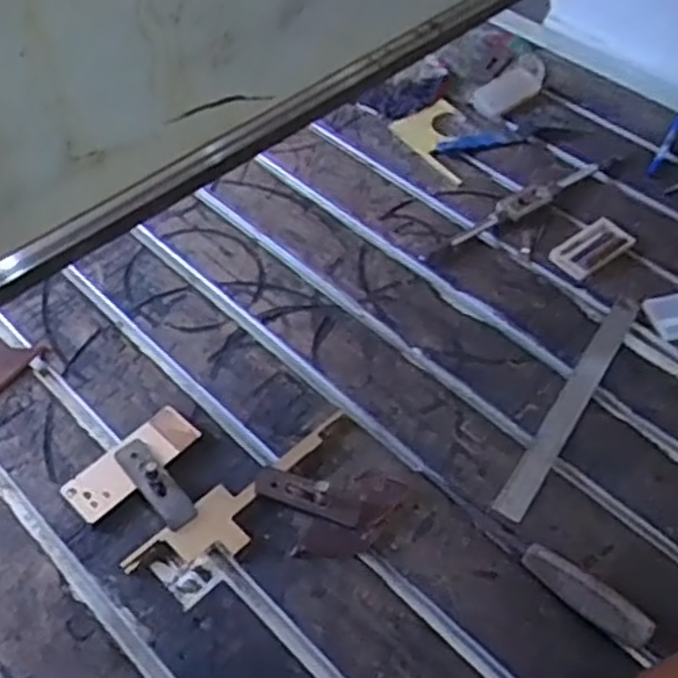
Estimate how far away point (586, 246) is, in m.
0.919
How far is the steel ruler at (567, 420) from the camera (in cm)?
79.8
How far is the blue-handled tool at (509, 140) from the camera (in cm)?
105.1
